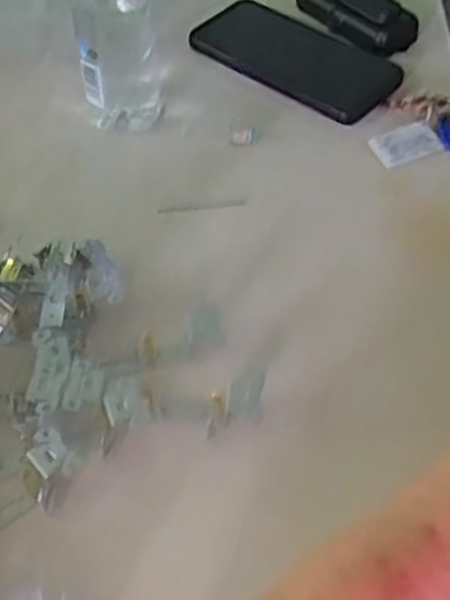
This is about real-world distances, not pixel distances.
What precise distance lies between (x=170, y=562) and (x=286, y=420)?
102 mm

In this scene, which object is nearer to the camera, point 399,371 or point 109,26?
point 399,371

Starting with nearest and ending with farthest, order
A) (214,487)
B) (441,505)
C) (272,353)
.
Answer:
(441,505) < (214,487) < (272,353)

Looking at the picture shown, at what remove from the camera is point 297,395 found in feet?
1.46

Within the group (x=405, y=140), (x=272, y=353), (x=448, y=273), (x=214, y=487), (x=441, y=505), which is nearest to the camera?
(x=441, y=505)

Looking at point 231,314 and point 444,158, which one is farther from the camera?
point 444,158

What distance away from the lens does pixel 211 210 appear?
542 millimetres

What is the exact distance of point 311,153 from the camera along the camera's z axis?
58.5 centimetres

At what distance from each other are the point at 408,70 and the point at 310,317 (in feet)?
0.85

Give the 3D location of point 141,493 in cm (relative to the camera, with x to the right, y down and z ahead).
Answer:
(-4.4, 10.1, 40.6)

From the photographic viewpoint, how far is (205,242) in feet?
1.74

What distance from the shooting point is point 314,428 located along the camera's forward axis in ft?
1.41

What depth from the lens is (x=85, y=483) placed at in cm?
40.7

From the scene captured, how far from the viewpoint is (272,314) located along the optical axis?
0.49 meters

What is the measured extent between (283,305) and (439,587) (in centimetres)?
22.7

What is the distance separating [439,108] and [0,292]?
13.95 inches

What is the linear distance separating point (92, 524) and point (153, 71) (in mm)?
356

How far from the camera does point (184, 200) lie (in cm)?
54.6

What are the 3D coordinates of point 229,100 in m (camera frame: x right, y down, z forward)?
(0.004, -0.158, 0.653)

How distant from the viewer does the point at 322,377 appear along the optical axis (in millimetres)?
458

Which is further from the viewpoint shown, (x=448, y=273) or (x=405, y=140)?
(x=405, y=140)

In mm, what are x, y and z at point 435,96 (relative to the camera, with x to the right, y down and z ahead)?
(158, -151, 617)

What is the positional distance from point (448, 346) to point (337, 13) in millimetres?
343
